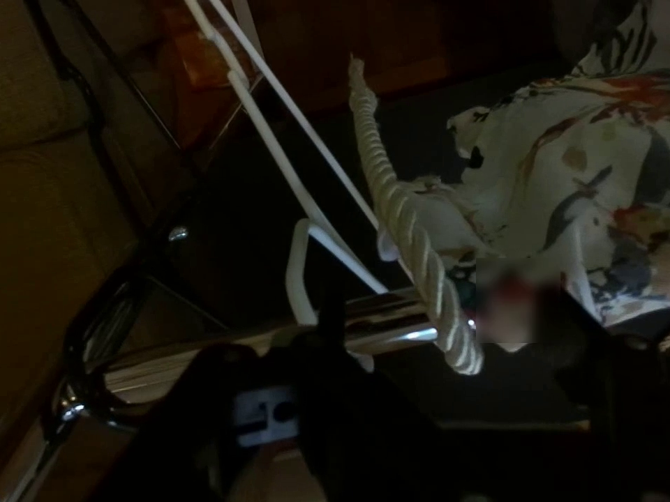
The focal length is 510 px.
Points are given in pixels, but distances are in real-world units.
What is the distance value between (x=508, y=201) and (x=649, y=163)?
5.6cm

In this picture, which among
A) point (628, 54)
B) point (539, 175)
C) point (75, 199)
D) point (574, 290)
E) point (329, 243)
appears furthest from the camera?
point (75, 199)

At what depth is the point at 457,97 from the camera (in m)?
0.534

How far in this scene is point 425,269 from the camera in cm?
17.6

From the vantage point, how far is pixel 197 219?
361mm

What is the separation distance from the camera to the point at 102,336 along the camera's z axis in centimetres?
21.0

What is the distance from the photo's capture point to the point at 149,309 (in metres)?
0.271

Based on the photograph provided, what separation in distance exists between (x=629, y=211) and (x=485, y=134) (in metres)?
0.128

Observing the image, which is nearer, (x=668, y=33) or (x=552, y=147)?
(x=552, y=147)

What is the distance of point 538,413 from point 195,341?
27.21 inches

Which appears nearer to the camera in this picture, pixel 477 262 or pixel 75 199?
pixel 477 262

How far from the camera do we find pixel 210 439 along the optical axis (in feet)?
0.295

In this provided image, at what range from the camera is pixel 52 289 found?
61.7 cm

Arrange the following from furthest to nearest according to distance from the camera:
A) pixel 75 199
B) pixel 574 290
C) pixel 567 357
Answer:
pixel 75 199, pixel 574 290, pixel 567 357

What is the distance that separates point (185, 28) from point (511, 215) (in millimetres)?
848

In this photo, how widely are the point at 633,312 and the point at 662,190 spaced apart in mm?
50

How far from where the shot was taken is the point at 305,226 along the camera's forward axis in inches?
9.11

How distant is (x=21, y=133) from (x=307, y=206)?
0.438 m

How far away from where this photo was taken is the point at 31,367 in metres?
0.671

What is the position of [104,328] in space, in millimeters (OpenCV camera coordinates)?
(-95, 32, 213)

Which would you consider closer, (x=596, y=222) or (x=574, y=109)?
(x=596, y=222)

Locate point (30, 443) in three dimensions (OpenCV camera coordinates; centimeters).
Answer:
(-10.4, 6.6, 17.8)

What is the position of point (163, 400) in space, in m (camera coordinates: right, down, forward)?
(-0.033, 0.029, 0.100)
